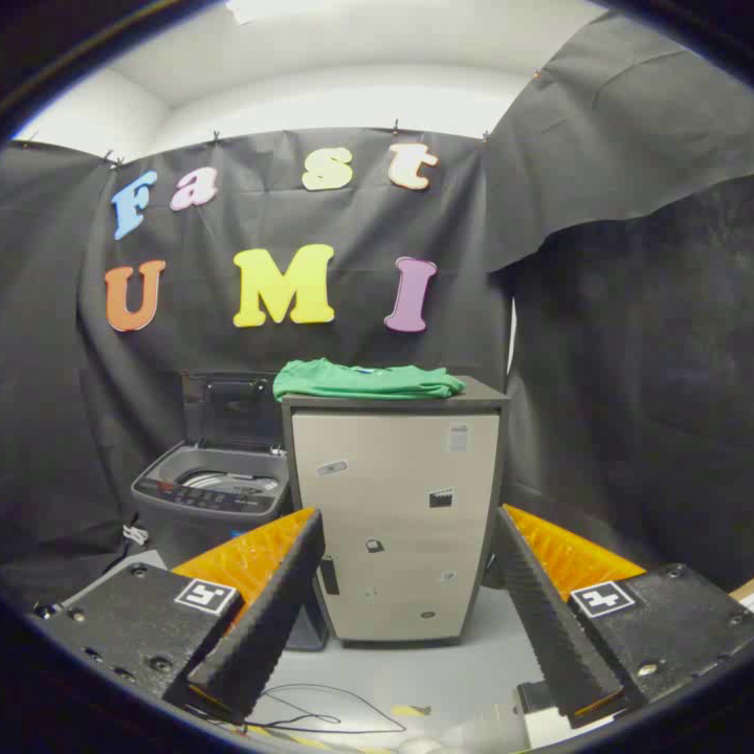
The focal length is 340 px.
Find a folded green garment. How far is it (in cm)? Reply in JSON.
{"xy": [364, 379], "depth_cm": 57.5}
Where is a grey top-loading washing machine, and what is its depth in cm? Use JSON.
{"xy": [209, 492], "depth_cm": 58.5}
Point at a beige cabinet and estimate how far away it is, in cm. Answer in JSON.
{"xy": [396, 524], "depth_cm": 58.1}
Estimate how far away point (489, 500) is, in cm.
59.2
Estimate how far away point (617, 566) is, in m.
0.079
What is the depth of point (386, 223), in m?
1.068
